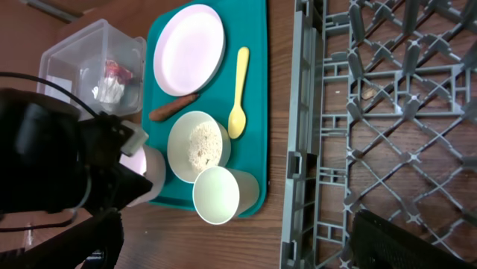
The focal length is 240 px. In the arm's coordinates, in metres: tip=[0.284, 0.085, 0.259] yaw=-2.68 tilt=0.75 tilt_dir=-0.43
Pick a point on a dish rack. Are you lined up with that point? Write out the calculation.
Dish rack: pixel (440, 96)
Going straight down, the gripper lands at: (336, 183)
Gap right in the image: about 0.112 m
Gap up in the image: about 0.100 m
Image right, in the arm's axes = (cos(yaw), sin(yaw)) = (cos(-2.68), sin(-2.68)) = (-0.895, -0.445)
Image up, in the arm's axes = (-sin(yaw), cos(yaw)) = (0.445, -0.895)
Move = gap right * image right + gap up * image up = 0.112 * (-0.895, -0.445) + 0.100 * (0.445, -0.895) = (-0.056, -0.139) m
New position = tip + move = (0.284, 0.085) + (-0.056, -0.139) = (0.228, -0.054) m
Length of the move = sqrt((-0.056)^2 + (-0.139)^2) = 0.150 m
Lined up (within 0.02 m)? 0.150 >= 0.02, so no
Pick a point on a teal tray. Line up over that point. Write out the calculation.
Teal tray: pixel (242, 13)
Going straight down, the gripper lands at: (336, 183)
Gap right in the image: about -0.150 m
Gap up in the image: about 0.294 m
Image right, in the arm's axes = (cos(yaw), sin(yaw)) = (cos(-2.68), sin(-2.68)) = (-0.895, -0.445)
Image up, in the arm's axes = (-sin(yaw), cos(yaw)) = (0.445, -0.895)
Move = gap right * image right + gap up * image up = -0.150 * (-0.895, -0.445) + 0.294 * (0.445, -0.895) = (0.265, -0.196) m
New position = tip + move = (0.284, 0.085) + (0.265, -0.196) = (0.549, -0.111) m
Length of the move = sqrt(0.265^2 + (-0.196)^2) = 0.330 m
Lined up before moving (within 0.02 m)? 0.330 >= 0.02, so no
